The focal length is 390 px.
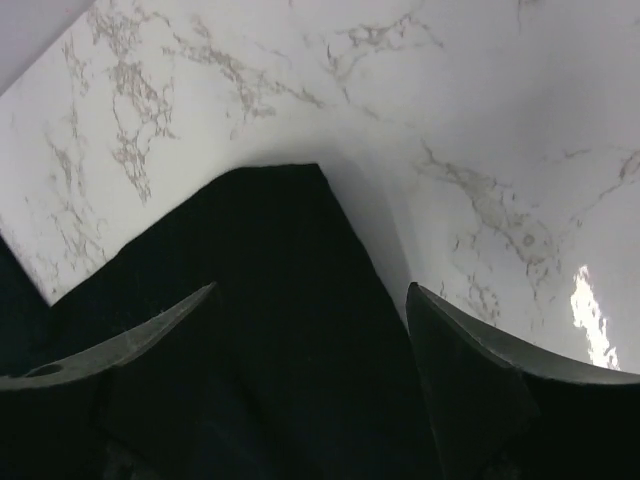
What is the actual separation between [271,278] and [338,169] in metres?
0.07

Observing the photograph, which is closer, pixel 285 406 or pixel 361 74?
pixel 361 74

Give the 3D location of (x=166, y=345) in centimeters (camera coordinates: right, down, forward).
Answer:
(-3.7, 2.6, 9.6)

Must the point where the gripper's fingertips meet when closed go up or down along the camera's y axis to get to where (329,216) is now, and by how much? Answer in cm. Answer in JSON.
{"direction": "up", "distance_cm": 3.3}

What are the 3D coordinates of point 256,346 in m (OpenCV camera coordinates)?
(-0.036, 0.062, 0.230)

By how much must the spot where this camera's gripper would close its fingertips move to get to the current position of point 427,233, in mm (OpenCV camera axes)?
(50, -24, 25)

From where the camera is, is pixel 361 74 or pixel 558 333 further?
pixel 361 74

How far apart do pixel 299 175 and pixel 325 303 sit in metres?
0.07

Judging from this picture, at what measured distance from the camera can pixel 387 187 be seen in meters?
0.18

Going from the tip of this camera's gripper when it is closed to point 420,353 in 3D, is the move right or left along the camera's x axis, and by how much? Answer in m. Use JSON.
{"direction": "right", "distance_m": 0.037}

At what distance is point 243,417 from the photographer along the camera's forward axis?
24.0 centimetres

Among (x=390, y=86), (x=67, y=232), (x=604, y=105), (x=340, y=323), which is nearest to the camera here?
(x=604, y=105)

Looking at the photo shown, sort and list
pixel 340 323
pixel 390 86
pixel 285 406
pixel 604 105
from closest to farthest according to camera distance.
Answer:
pixel 604 105 → pixel 390 86 → pixel 340 323 → pixel 285 406

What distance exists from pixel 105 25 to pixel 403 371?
28.4 cm

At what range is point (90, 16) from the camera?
0.26 meters

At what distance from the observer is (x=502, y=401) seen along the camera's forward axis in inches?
2.91

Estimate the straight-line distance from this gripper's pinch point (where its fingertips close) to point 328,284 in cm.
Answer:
5.1

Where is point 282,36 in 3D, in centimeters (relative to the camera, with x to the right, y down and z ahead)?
(-1.8, -10.2, 19.4)

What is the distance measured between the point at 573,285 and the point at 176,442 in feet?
0.49

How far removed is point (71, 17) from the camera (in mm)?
269

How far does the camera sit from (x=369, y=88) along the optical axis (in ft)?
0.58

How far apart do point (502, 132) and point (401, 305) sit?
0.09 meters

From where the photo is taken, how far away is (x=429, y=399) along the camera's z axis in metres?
0.12

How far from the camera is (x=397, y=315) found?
7.30 inches

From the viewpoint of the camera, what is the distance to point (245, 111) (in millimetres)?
212

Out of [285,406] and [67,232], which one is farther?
[67,232]

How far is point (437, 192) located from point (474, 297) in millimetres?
48
